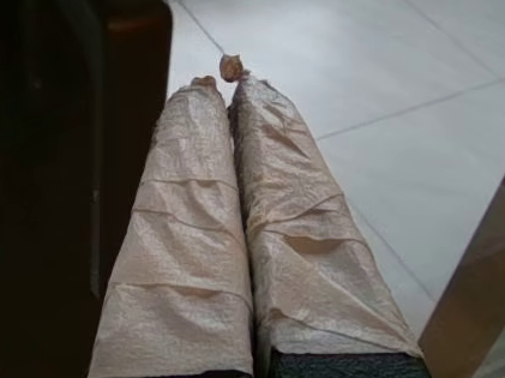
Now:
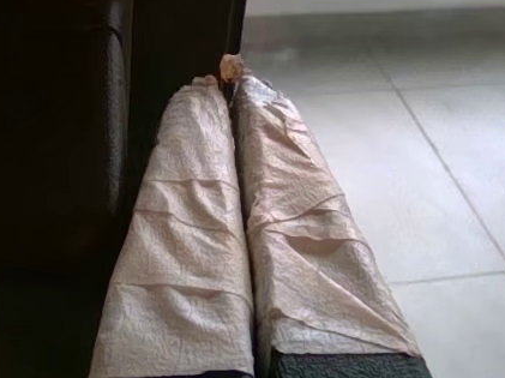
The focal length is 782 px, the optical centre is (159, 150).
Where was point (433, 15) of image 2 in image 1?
out of view
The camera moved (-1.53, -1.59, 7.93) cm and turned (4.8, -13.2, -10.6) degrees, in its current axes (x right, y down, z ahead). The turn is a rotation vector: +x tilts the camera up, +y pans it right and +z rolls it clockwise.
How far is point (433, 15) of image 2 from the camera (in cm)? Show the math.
In image 1: out of view, so can't triangulate
Depth by eye ≈ 206.4 cm
